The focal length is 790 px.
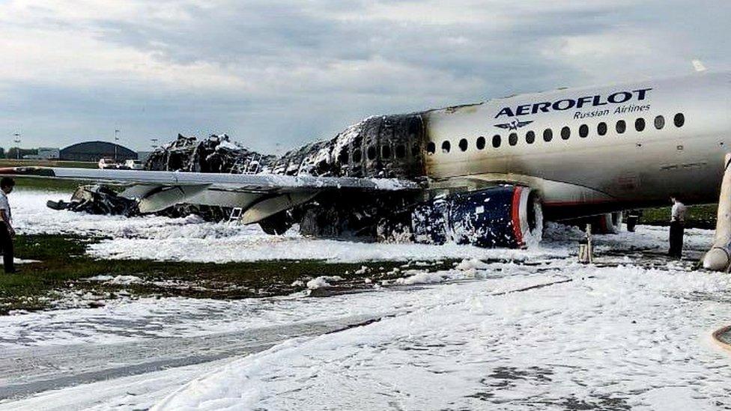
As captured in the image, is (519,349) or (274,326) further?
(274,326)

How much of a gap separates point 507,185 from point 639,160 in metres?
2.81

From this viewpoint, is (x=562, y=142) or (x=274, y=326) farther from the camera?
(x=562, y=142)

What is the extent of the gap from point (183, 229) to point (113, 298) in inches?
508

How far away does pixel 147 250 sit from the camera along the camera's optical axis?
16.5 metres

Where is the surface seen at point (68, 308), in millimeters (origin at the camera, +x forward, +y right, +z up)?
(9078, -3414, -1180)

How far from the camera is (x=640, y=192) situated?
16266 mm

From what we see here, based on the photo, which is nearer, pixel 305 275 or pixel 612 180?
pixel 305 275

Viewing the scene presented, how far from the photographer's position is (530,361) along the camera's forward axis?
606cm

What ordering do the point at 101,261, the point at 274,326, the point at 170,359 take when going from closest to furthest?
the point at 170,359
the point at 274,326
the point at 101,261

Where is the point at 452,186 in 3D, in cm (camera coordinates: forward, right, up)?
(1808, 200, 45)

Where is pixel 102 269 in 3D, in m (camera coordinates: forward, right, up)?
(13.03, -4.34, -1.06)

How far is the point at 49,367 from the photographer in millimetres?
6223

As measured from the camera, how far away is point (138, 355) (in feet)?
22.0

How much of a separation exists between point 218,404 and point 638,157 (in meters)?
12.9

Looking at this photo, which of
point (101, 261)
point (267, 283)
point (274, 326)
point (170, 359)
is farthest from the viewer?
point (101, 261)

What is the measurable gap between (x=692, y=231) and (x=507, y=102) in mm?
7844

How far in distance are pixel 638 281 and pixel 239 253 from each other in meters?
8.33

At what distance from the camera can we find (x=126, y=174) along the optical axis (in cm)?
1559

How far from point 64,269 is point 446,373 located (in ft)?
30.7

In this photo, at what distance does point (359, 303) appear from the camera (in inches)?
373

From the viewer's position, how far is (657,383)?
534 cm

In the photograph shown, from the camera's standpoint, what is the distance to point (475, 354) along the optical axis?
250 inches
